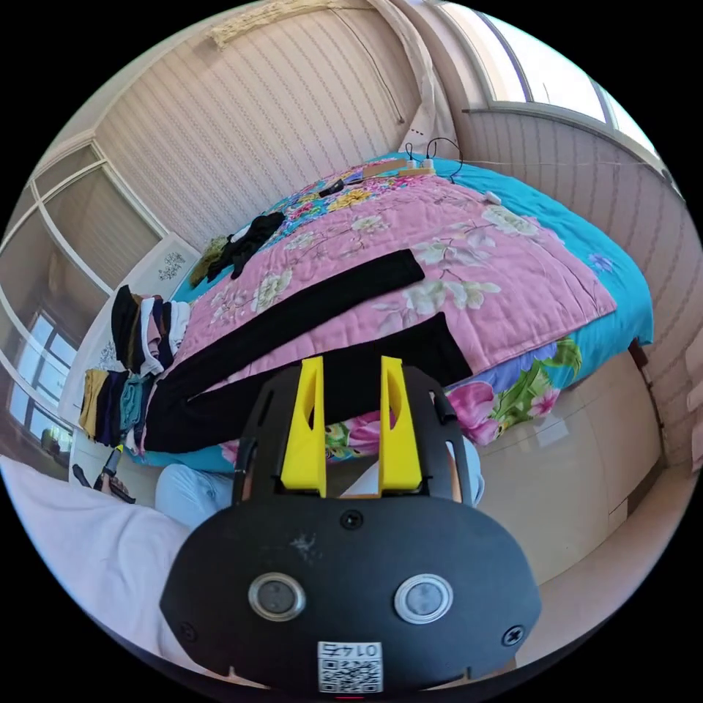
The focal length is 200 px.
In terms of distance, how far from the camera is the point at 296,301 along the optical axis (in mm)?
422

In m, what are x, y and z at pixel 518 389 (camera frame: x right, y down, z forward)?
(0.231, 0.044, 0.228)

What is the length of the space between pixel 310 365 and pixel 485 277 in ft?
1.087

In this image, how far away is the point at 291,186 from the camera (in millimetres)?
1303

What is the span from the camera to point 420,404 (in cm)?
8.4

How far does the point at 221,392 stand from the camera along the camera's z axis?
0.403 metres

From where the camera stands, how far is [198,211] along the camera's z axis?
1254 millimetres

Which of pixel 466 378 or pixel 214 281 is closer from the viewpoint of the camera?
pixel 466 378

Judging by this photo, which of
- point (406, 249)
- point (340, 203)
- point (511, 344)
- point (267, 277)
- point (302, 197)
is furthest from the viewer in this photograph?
point (302, 197)

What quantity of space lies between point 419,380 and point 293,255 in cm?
65.1

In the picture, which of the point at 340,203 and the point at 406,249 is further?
the point at 340,203

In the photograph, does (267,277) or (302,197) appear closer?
(267,277)

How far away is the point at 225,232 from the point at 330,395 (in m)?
2.078

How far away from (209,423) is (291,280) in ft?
1.366

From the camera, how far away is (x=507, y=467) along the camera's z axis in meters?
0.524

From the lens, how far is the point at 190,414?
1.328 ft

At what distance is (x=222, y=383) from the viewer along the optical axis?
1.407 feet

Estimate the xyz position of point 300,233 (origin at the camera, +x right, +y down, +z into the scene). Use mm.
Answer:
(-200, -474, 686)

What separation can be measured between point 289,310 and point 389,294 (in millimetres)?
211

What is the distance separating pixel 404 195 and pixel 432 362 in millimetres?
639

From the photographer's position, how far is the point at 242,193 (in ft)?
4.115

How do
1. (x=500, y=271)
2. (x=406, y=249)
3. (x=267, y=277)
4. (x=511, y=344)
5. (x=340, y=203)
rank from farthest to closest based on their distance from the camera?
(x=340, y=203)
(x=267, y=277)
(x=406, y=249)
(x=500, y=271)
(x=511, y=344)

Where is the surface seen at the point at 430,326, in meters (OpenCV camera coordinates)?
(0.112, -0.046, 0.280)
